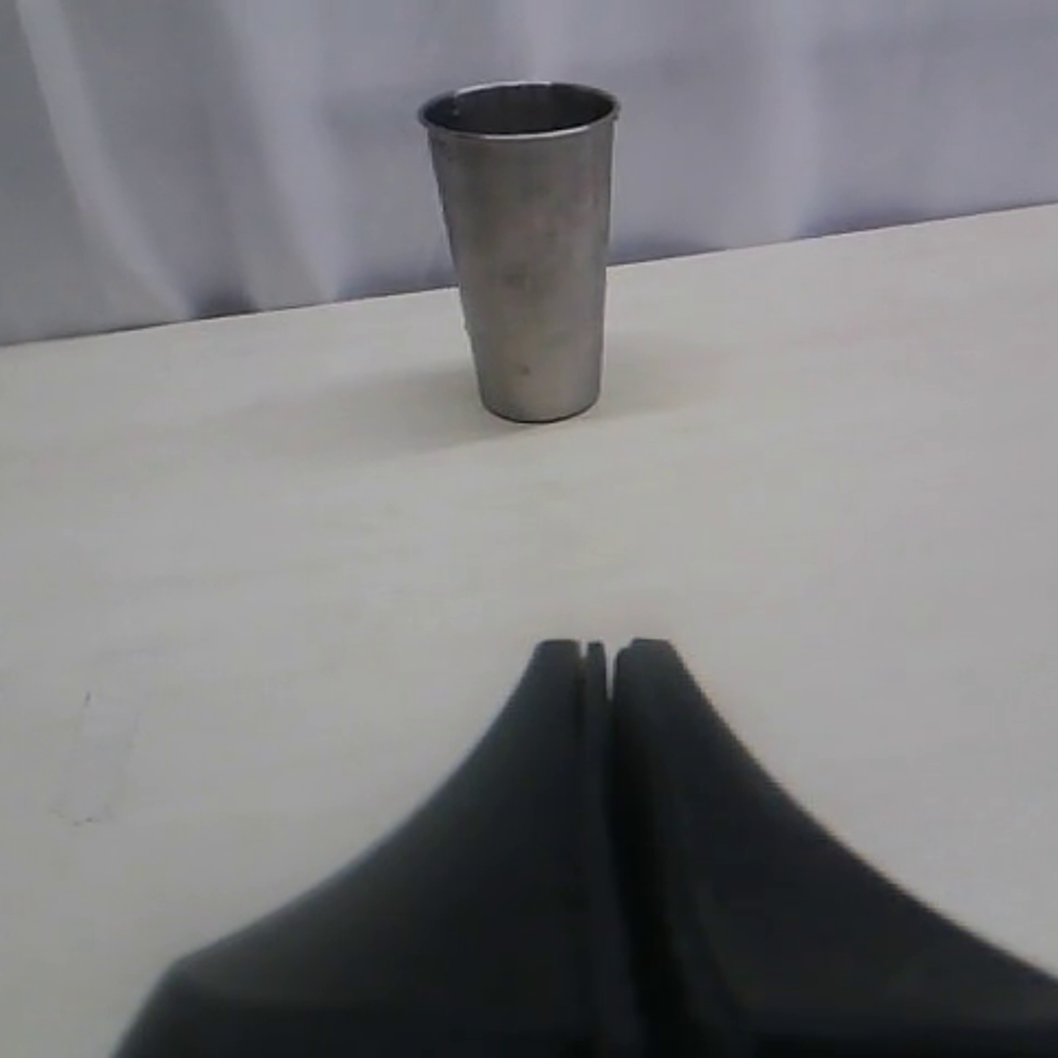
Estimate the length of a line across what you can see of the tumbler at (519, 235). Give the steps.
Real size ~ 15.8 cm
Opposite edges: (519, 84), (519, 422)
Apparent size = 422 - 84 = 338 px
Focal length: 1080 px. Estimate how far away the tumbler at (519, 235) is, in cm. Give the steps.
Depth = focal length * real size / apparent size = 1080 * 15.8 / 338 = 50.5 cm
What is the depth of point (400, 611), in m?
0.412
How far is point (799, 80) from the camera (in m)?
0.678
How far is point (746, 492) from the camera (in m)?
0.469
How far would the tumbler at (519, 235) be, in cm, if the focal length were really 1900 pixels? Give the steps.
Depth = focal length * real size / apparent size = 1900 * 15.8 / 338 = 88.8 cm
